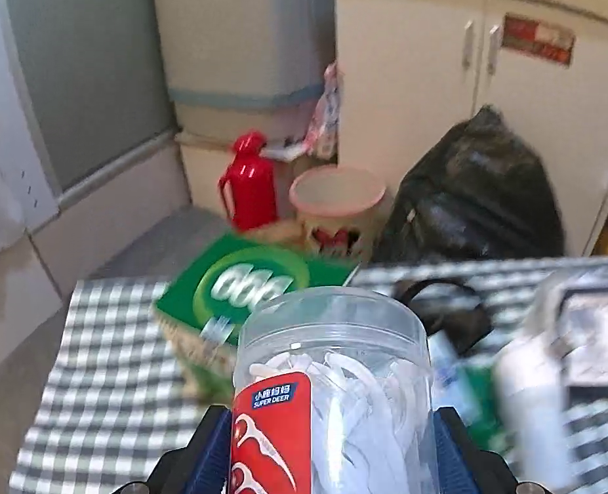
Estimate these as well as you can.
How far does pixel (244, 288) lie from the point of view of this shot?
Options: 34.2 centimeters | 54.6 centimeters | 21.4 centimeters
21.4 centimeters
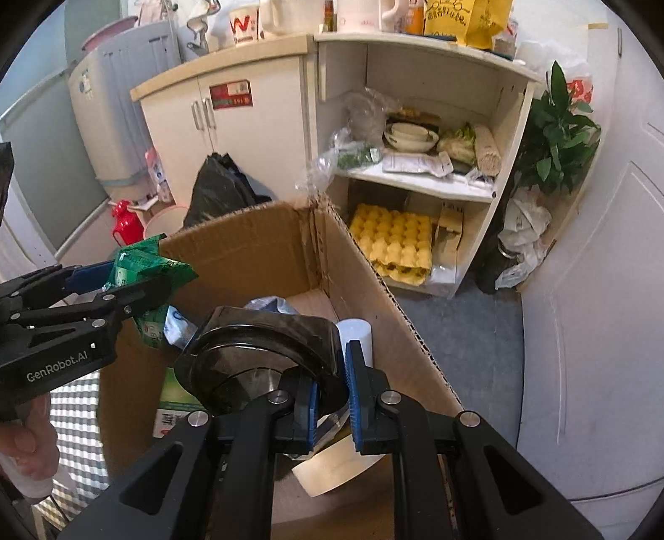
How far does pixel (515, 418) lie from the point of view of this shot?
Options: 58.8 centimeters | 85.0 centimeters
58.8 centimeters
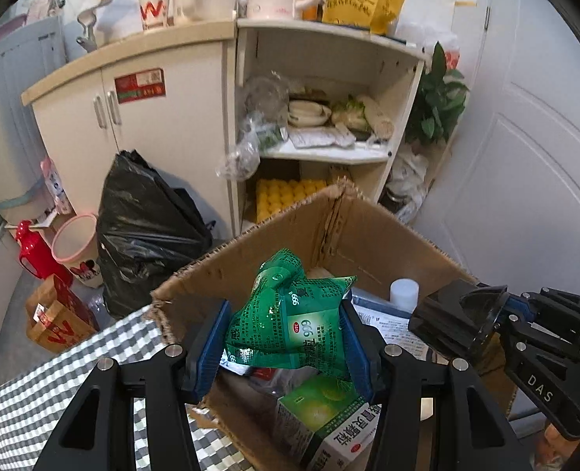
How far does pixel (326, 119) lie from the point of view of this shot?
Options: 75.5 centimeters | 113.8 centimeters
75.5 centimeters
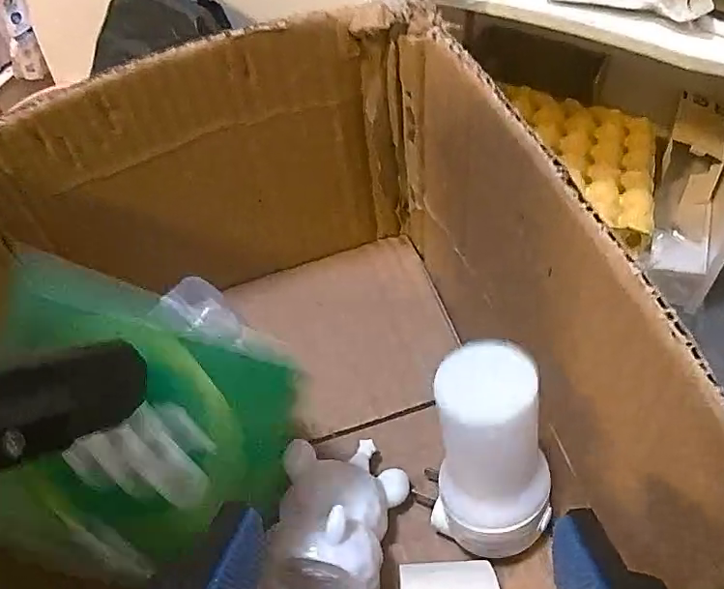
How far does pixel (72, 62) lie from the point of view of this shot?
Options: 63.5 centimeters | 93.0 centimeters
93.0 centimeters
